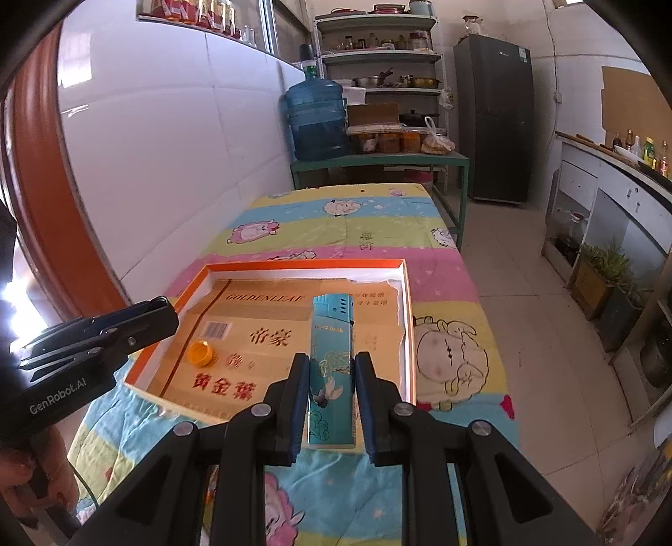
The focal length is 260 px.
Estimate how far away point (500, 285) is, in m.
1.05
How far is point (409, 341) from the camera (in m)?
0.23
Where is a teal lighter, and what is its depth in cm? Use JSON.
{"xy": [330, 408], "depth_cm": 10.8}
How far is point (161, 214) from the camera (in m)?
0.39
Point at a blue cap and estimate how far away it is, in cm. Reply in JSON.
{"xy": [334, 305], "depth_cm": 13.9}
